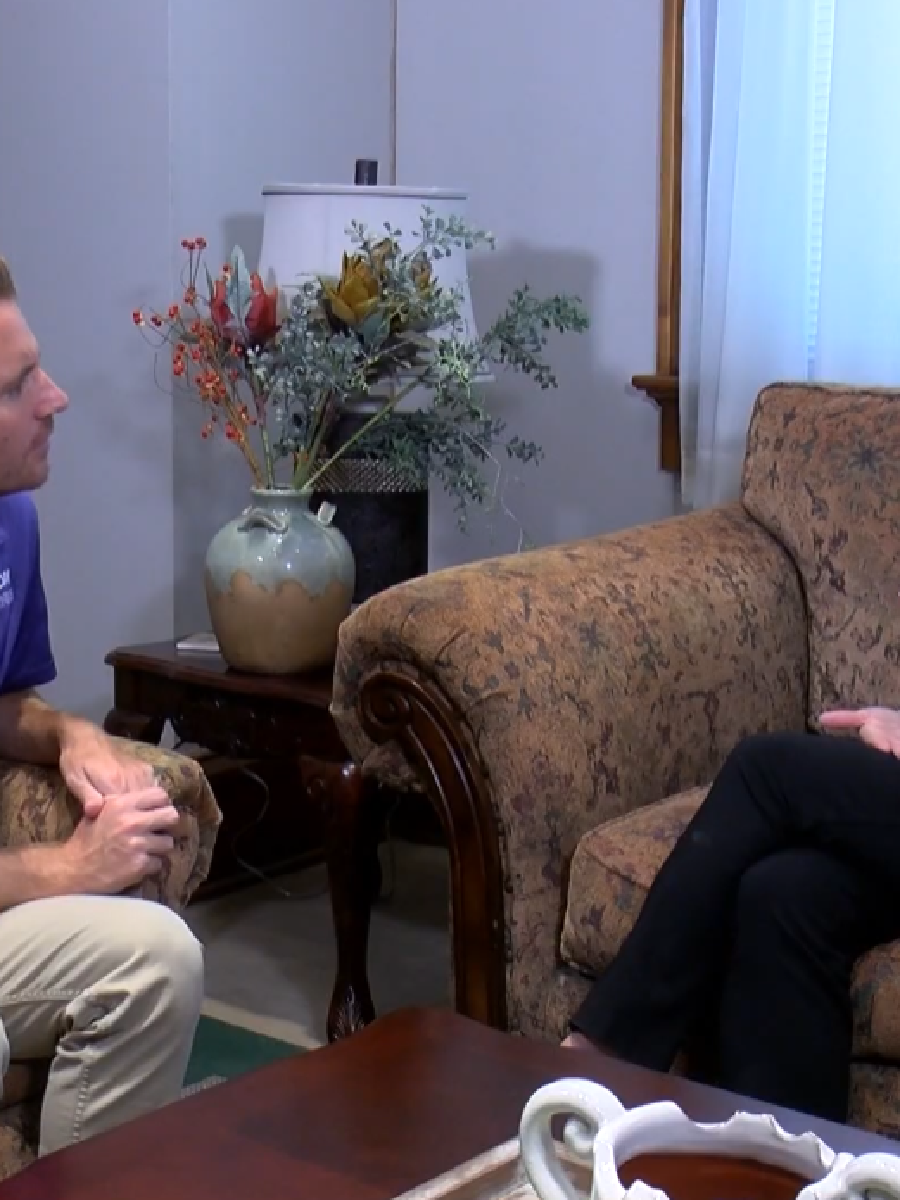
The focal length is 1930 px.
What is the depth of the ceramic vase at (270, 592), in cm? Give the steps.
Endpoints: (282, 488), (282, 674)
True span ≈ 25.9 cm
Apparent span = 674 - 488 = 186 px
Depth = focal length · true span / apparent span = 1930 · 25.9 / 186 = 268.7 cm
